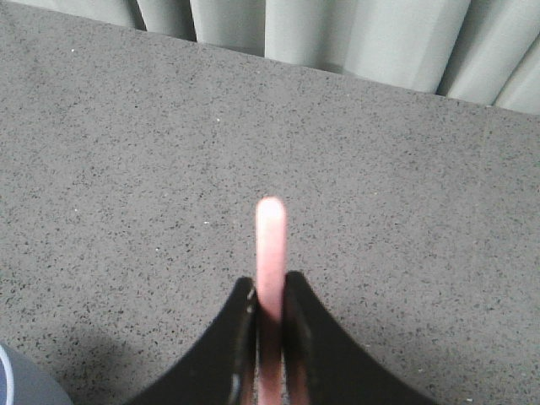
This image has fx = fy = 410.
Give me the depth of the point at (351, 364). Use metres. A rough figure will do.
Roughly 0.07m.
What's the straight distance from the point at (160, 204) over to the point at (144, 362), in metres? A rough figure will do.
Looks like 0.13m.
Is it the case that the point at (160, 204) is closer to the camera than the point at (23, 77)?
Yes.
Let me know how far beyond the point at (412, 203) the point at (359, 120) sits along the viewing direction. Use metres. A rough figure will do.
Something like 0.05m.
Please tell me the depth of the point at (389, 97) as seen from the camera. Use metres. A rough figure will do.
About 0.42m.
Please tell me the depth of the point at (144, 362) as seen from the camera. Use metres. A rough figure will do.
The camera is 0.28m from the point at (144, 362).
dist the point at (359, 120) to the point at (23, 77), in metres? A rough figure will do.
About 0.35m.
